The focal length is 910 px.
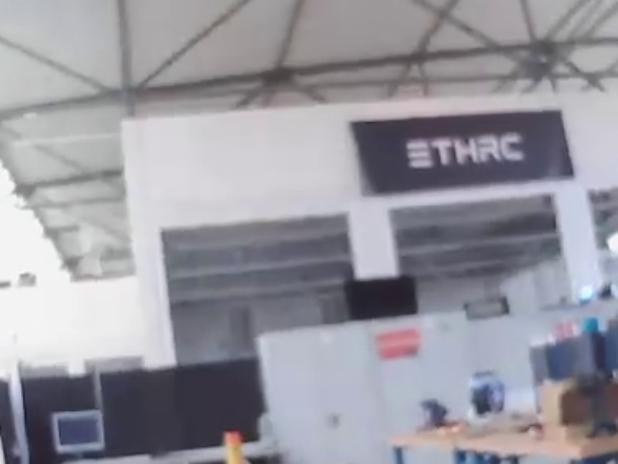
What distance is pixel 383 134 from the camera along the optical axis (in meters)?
6.530

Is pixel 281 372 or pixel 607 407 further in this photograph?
pixel 281 372

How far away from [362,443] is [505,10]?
131.03 inches

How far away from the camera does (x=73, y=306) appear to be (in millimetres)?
7188

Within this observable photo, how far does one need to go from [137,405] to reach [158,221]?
1545 mm

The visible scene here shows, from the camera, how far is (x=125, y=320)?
715.3 cm

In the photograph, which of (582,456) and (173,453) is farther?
(173,453)

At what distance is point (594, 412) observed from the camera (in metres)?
3.261

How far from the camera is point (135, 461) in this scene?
21.683 feet

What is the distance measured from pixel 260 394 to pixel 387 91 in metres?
2.520

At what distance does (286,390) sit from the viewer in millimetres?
6832

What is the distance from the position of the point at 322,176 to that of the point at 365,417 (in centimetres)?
183.9

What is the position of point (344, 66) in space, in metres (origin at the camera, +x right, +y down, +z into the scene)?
(0.254, -1.179, 6.420)

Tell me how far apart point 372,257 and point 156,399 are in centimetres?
203.0

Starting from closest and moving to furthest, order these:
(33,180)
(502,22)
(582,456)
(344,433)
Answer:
(582,456) → (502,22) → (344,433) → (33,180)

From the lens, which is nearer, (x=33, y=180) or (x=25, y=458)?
(x=25, y=458)

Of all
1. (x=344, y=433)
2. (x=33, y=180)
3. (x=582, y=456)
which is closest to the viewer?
(x=582, y=456)

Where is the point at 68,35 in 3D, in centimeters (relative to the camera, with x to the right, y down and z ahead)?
(-147.0, -119.9, 528.5)

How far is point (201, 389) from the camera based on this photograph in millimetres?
6945

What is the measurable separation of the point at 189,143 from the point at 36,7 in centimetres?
186.2

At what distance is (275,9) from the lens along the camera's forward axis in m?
5.454

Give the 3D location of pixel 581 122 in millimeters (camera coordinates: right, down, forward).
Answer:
(2031, -810, 6471)

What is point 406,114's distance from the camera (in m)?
6.554
